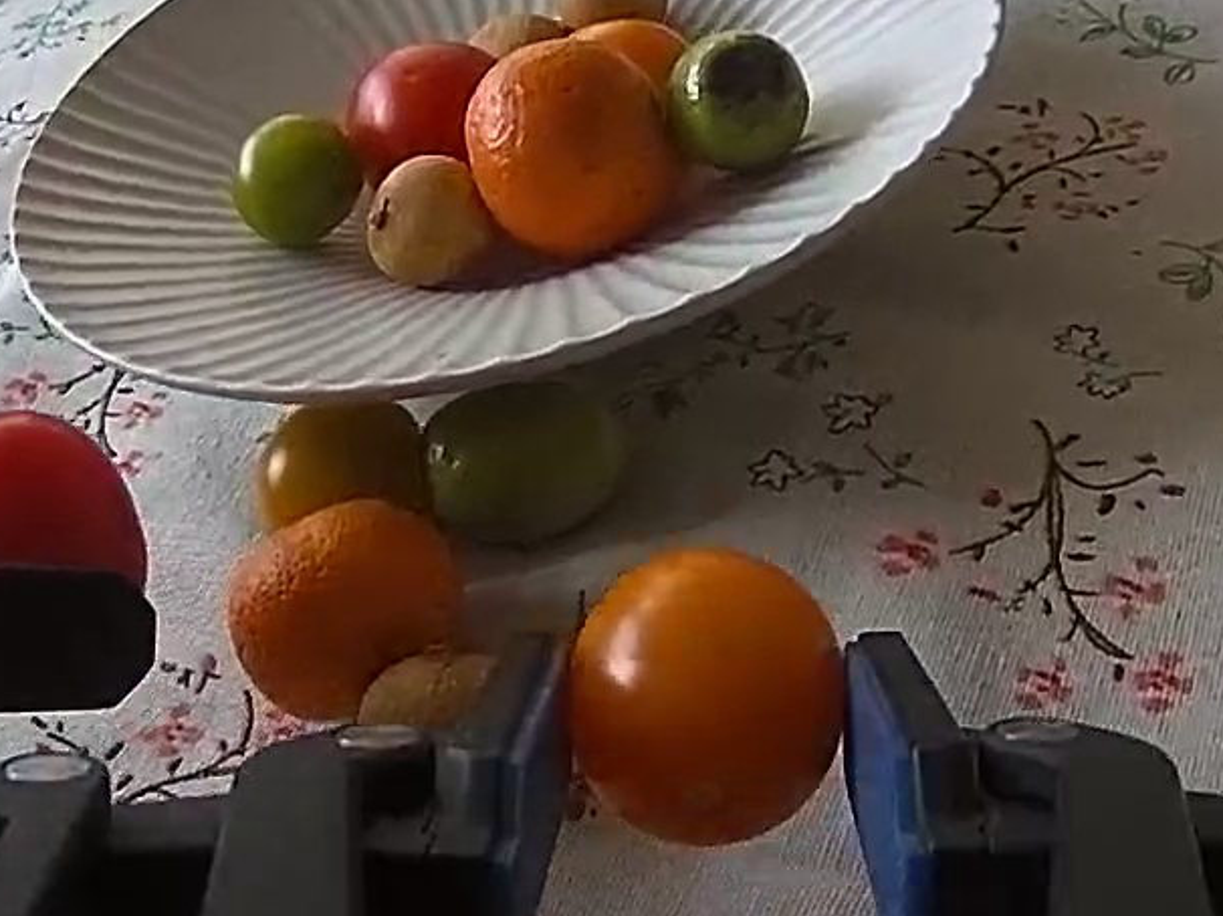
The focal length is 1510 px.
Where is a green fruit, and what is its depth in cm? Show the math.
Pixel: (529, 465)
Edge pixels: (429, 480), (624, 446)
Size in pixels = sqrt((624 - 429)^2 + (480 - 446)^2) = 198 px
Actual size ≈ 3.3 cm
Depth = focal length * actual size / size in pixels = 1510 * 3.3 / 198 = 25.2 cm
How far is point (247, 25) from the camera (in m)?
0.36
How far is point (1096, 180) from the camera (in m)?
0.31
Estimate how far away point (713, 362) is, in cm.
27.8
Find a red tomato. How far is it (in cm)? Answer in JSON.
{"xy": [25, 493], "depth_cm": 18.0}
